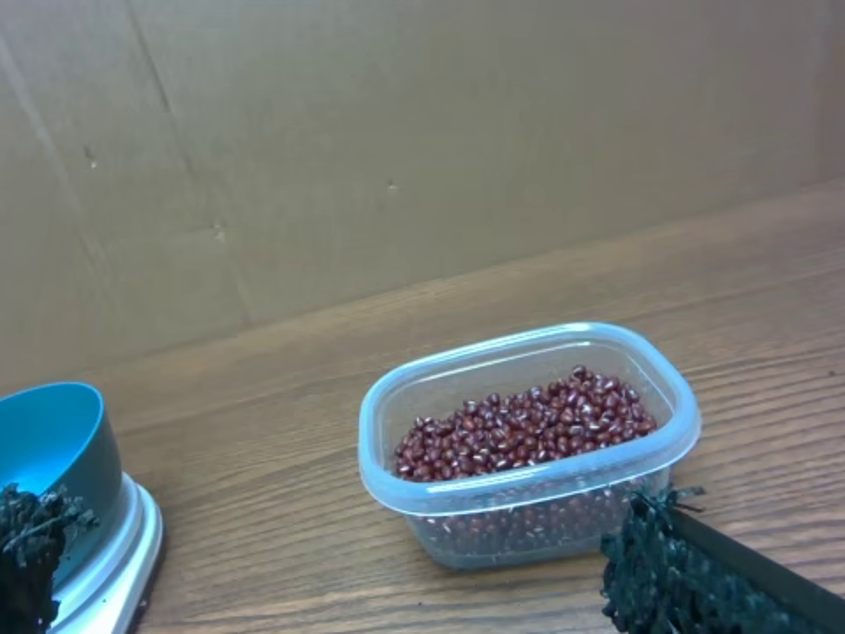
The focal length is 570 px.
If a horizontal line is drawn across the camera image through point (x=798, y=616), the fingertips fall above it.
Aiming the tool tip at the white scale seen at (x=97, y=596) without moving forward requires 14.0 cm left and 20.5 cm down.
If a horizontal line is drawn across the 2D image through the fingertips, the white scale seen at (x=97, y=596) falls below it.
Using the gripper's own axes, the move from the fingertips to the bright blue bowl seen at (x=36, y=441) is 22.4 cm left, 18.1 cm down and 25.9 cm forward.
